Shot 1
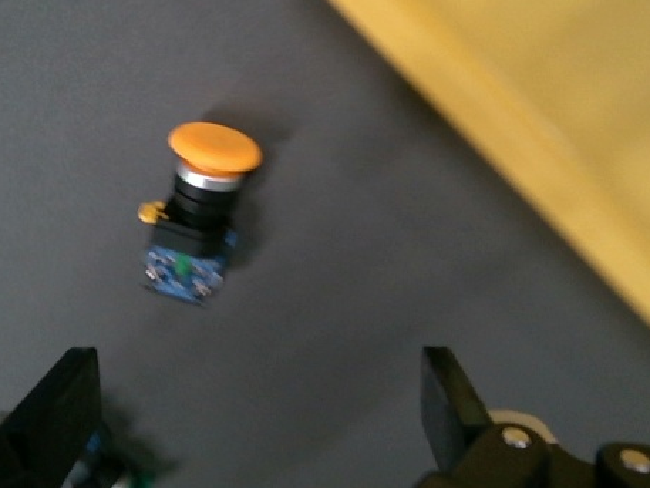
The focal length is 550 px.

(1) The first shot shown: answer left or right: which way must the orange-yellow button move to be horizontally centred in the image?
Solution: right
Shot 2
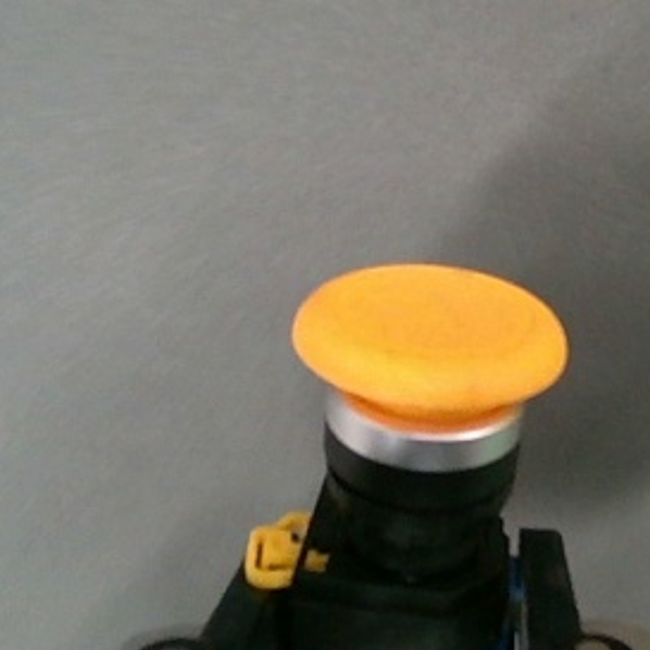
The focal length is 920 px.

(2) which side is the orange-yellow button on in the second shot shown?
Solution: right
